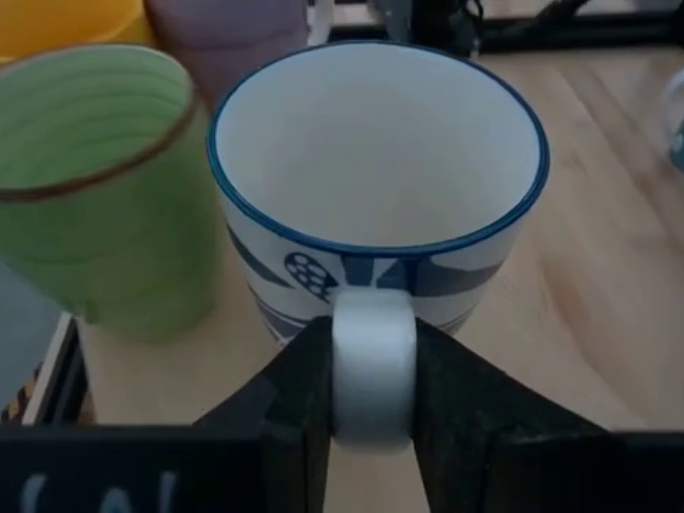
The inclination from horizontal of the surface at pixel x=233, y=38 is 89 degrees.
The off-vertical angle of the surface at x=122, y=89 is 26 degrees.
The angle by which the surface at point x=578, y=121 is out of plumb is 90 degrees.
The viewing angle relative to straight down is 39 degrees.
